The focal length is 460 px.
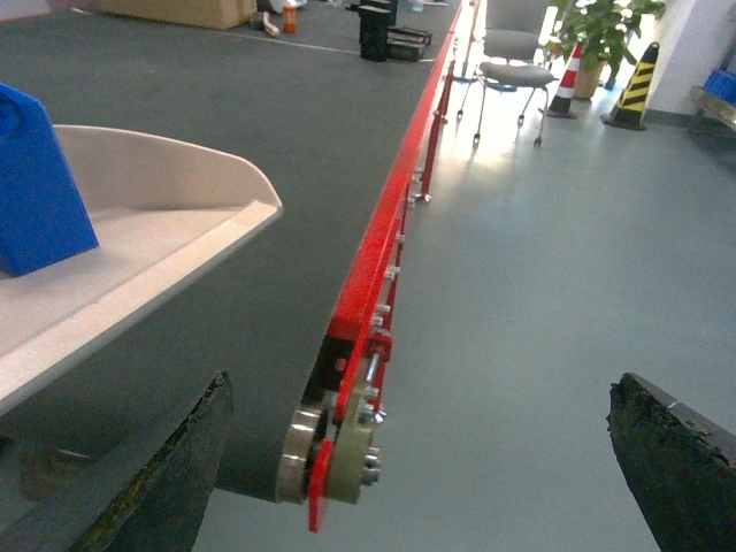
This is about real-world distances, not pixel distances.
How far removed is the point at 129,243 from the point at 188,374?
16.4cm

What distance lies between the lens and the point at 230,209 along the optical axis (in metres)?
0.302

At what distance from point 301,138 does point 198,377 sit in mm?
585

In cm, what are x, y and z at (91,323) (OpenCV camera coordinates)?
(-12.1, 1.6, 19.4)

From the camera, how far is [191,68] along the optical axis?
114.6 cm

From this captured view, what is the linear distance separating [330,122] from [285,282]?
538mm

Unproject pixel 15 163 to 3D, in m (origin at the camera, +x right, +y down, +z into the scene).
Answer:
(-0.180, -0.061, 0.226)

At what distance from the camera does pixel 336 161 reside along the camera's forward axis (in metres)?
0.793

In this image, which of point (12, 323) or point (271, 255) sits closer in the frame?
point (12, 323)

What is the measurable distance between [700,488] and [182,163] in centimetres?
30.8

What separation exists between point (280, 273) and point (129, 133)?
0.816ft

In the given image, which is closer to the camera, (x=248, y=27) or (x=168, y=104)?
(x=168, y=104)

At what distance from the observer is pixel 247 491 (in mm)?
367

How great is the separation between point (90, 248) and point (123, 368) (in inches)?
6.74

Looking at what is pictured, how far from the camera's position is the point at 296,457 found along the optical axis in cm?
36.1

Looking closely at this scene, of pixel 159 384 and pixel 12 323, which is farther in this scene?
pixel 159 384

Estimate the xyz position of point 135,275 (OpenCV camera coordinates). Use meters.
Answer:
(-0.129, -0.005, 0.243)

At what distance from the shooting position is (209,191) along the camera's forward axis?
0.988 feet

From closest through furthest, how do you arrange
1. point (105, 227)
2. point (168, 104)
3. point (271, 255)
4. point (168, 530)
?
point (168, 530)
point (105, 227)
point (271, 255)
point (168, 104)

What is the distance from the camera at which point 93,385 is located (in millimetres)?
386

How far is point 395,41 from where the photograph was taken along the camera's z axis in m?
1.408

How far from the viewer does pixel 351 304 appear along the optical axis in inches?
19.45

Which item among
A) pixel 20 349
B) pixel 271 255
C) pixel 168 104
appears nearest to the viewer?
pixel 20 349
